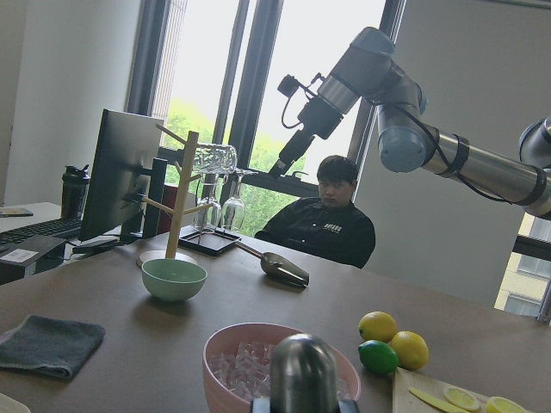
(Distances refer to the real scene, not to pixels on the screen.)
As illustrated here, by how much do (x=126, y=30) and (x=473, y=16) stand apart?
2182 millimetres

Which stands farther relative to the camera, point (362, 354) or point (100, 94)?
point (100, 94)

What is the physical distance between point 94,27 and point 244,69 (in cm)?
97.8

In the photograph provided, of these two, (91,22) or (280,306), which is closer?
(280,306)

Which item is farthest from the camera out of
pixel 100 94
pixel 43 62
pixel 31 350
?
pixel 100 94

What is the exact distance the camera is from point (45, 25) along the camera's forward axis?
211.2 centimetres

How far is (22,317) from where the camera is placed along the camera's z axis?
635 millimetres

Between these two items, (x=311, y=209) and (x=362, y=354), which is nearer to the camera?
(x=362, y=354)

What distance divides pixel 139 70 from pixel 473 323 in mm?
2767

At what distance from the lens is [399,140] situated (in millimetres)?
744

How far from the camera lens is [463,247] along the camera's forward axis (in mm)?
2240

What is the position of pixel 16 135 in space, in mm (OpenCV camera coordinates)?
(-1366, -387, 2104)

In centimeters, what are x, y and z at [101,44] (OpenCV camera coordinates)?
(-111.3, -104.9, 254.5)

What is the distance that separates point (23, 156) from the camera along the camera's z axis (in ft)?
7.129

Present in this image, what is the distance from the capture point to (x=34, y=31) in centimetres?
205.9

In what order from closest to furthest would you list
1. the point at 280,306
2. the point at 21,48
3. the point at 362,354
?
the point at 362,354
the point at 280,306
the point at 21,48

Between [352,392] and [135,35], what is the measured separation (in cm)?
299.5

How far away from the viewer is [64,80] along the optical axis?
232.5 centimetres

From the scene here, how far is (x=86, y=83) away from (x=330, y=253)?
6.068 ft

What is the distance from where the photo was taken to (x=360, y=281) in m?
1.235

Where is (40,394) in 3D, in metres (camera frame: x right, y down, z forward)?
(-0.286, 0.227, 0.485)

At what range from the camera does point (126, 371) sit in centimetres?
56.7

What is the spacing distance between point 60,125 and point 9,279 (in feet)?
5.735
